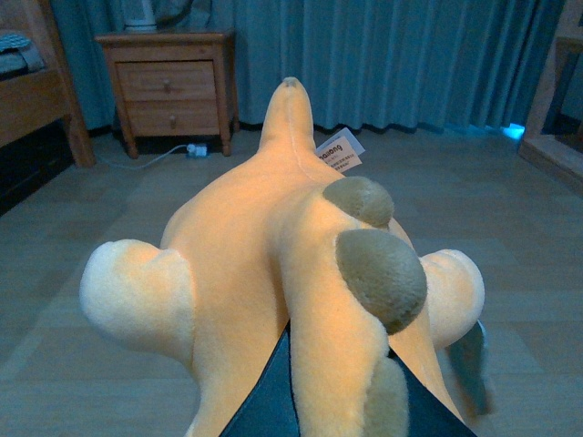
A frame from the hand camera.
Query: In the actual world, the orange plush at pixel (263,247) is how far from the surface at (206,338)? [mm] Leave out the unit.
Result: 40
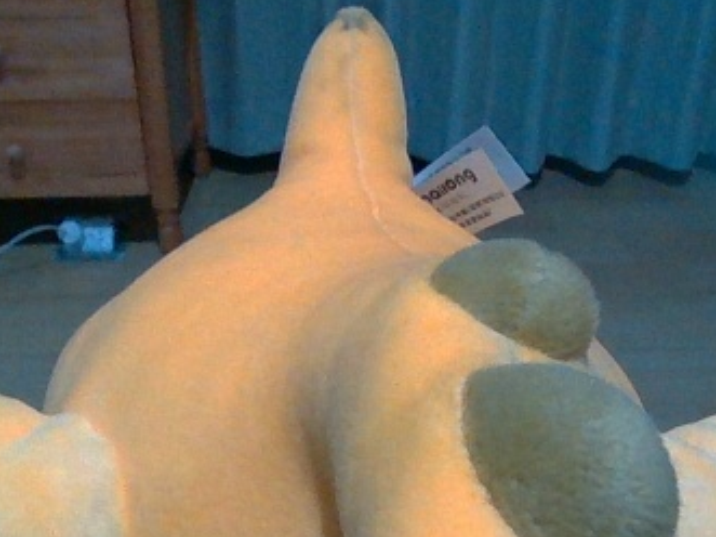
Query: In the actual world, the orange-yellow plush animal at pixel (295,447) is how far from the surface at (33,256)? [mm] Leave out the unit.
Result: 1383
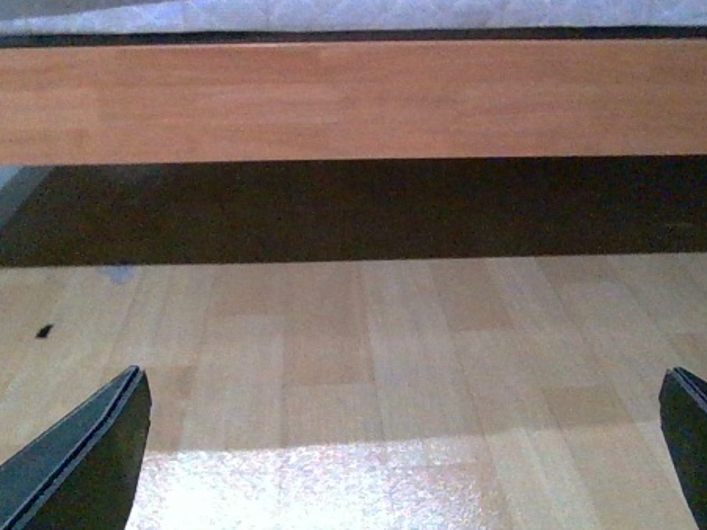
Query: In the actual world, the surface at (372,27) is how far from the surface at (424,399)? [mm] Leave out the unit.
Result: 508
